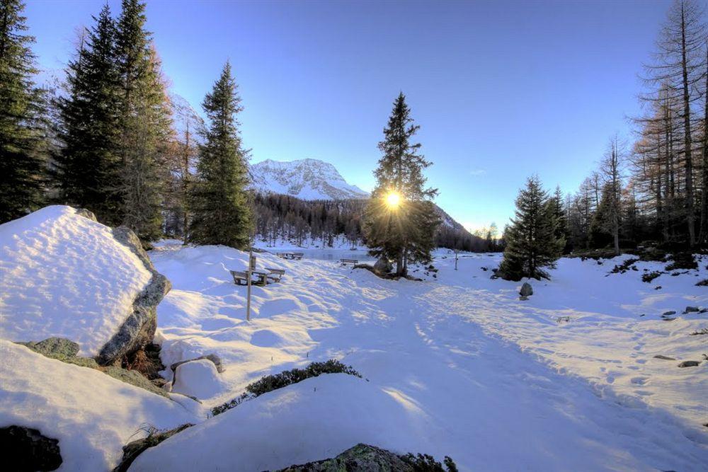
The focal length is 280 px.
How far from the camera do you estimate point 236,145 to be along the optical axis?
19.8 meters

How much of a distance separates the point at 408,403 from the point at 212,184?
728 inches

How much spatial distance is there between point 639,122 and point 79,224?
29080 millimetres

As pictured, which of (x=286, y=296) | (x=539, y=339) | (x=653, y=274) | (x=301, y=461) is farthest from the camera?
(x=653, y=274)

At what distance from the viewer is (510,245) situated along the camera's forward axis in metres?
21.4

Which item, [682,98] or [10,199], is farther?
[682,98]

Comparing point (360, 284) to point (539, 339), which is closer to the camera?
point (539, 339)

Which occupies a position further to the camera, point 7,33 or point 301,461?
point 7,33

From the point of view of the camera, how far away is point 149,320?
5.68 m

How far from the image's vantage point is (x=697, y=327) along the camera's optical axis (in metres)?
7.44

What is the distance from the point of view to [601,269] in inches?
779

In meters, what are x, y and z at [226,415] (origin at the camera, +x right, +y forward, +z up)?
(-1.25, 2.77, -1.75)

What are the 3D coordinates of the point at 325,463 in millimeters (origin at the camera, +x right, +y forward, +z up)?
(-192, 1892, -1520)

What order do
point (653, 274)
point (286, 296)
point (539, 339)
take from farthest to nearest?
point (653, 274) > point (286, 296) > point (539, 339)

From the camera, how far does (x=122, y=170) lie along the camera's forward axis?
15.1m

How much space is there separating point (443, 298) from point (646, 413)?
11177 mm

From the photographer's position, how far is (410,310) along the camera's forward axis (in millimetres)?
12367

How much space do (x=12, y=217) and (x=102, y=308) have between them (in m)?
14.7

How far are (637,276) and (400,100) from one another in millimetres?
18302

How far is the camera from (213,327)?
8.22 metres

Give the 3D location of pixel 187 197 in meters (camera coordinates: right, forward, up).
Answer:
(-11.69, 19.92, 2.69)

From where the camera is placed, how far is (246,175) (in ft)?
66.8

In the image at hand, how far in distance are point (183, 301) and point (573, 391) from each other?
33.5 feet
